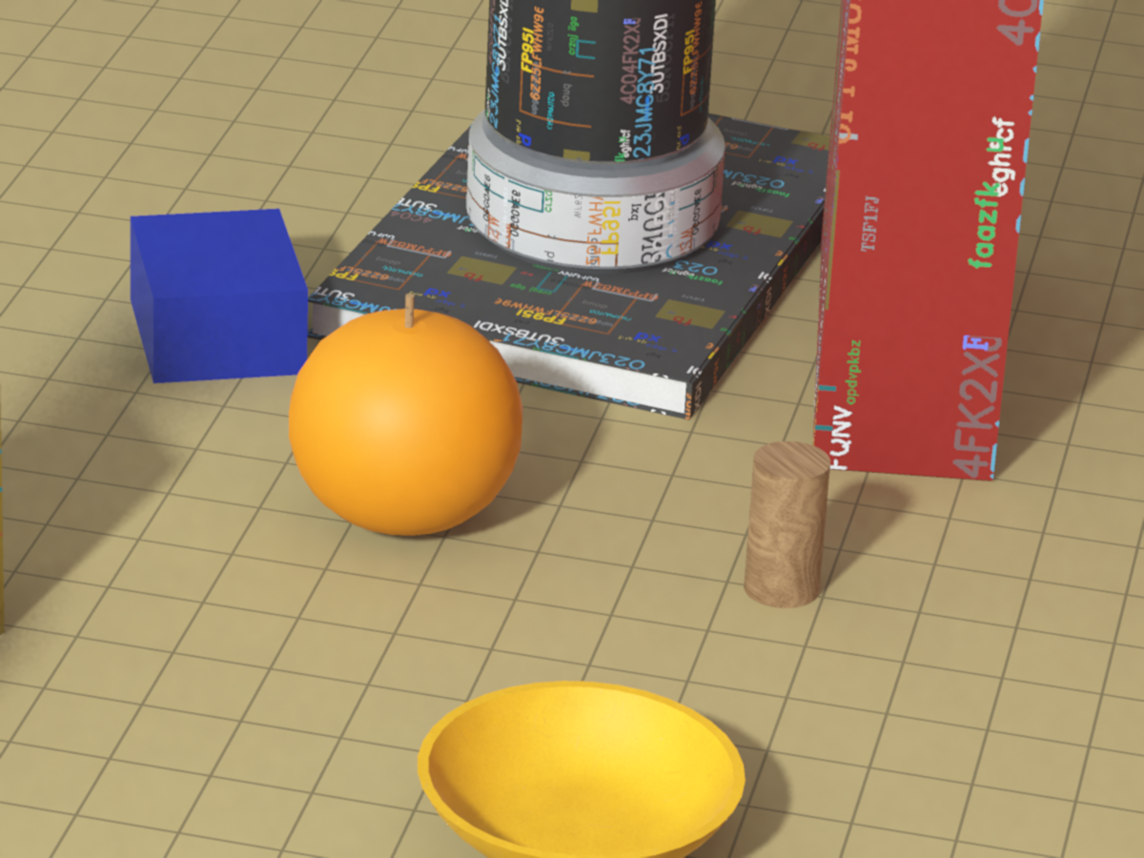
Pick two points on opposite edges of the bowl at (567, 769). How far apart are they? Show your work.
Actual size ≈ 8.7 cm
Endpoints: (418, 769), (743, 769)
Size in the image = 743 - 418 = 325 px
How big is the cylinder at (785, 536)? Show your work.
Actual size ≈ 4.9 cm
Endpoints: (780, 608), (793, 441)
Size in the image = sqrt((793 - 780)^2 + (608 - 441)^2) = 168 px
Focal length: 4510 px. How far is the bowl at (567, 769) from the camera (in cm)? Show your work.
Depth = focal length * actual size / size in the image = 4510 * 8.7 / 325 = 120.7 cm
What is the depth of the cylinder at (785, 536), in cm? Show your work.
Depth = focal length * actual size / size in the image = 4510 * 4.9 / 168 = 131.5 cm
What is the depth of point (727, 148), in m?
1.568
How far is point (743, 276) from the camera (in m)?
1.482
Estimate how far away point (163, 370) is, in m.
1.427
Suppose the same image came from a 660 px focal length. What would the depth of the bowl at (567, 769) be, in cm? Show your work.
Depth = focal length * actual size / size in the image = 660 * 8.7 / 325 = 17.7 cm
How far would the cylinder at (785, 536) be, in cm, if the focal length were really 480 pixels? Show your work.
Depth = focal length * actual size / size in the image = 480 * 4.9 / 168 = 14.0 cm
